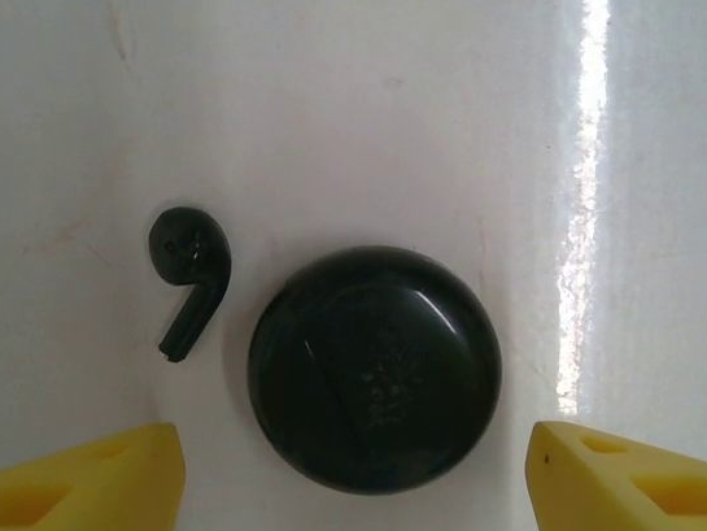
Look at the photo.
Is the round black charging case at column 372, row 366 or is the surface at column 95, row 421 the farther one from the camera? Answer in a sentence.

Of the round black charging case at column 372, row 366 and the surface at column 95, row 421, the more distant from the viewpoint is the surface at column 95, row 421.

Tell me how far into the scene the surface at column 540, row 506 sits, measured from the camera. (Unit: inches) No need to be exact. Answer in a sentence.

The z-distance from the camera to the surface at column 540, row 506 is 3 in.

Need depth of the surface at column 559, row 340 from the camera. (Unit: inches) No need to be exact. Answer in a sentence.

In this image, the depth of the surface at column 559, row 340 is roughly 4 in.

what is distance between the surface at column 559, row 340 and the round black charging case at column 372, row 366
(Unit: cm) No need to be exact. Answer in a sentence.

The distance of the surface at column 559, row 340 from the round black charging case at column 372, row 366 is about 5 cm.

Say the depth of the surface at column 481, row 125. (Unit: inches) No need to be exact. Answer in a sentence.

Seen from the camera, the surface at column 481, row 125 lies at a depth of 4 in.

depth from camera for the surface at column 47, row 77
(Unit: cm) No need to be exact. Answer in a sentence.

Measured from the camera, the surface at column 47, row 77 is 10 cm away.

